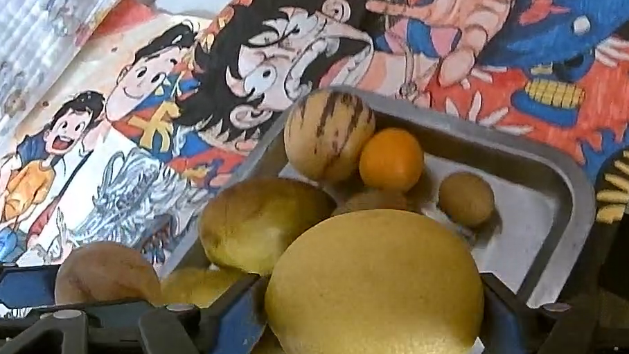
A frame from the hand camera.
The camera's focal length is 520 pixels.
Input: To spot the metal tray at 537,234 near the beginning of an edge-to-edge sweep of the photo, should the sweep begin at the left or right edge?
(1) right
(2) left
Output: 1
Input: Tearing strips off a print of this image starting at its top, which of the large yellow round fruit at 372,296 or the striped melon-like fruit at 330,128 is torn away first?
(1) the striped melon-like fruit
(2) the large yellow round fruit
Output: 1
